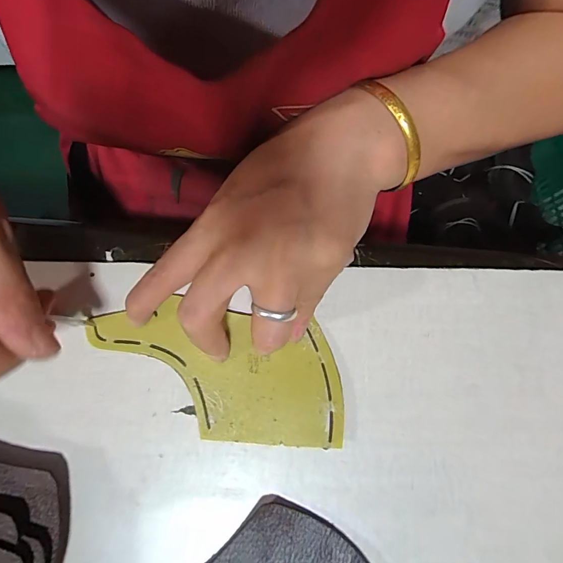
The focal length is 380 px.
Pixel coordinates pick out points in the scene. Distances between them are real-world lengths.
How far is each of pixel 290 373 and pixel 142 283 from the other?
98 mm

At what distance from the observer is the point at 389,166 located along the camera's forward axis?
192 millimetres

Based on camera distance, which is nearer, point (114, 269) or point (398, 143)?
point (398, 143)

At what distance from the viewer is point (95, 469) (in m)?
0.210

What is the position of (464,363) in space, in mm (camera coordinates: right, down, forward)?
(108, 48, 241)

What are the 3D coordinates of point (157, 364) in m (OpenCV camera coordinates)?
(-0.072, 0.048, 0.222)

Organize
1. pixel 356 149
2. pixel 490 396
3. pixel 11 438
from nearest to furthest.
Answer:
pixel 356 149, pixel 11 438, pixel 490 396

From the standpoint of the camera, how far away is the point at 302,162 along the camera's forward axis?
0.182 meters

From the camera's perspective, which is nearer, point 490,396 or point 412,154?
point 412,154

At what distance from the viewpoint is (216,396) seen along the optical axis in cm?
22.0

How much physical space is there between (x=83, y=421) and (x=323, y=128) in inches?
8.08

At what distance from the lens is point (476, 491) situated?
0.747 ft

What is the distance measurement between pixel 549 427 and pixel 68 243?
307 mm

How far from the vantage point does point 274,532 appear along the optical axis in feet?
0.694

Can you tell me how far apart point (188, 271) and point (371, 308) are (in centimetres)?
11.5

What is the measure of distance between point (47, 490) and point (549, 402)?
0.280 meters

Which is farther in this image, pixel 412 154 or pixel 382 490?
pixel 382 490

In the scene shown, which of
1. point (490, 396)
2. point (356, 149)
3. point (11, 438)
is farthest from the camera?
point (490, 396)

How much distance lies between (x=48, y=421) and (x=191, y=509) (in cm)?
9.3

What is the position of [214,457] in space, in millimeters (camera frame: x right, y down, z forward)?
(-38, 96, 216)

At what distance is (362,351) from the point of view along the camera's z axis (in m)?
0.236

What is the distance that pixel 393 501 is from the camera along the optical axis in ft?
0.727

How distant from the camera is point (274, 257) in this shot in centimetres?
17.3
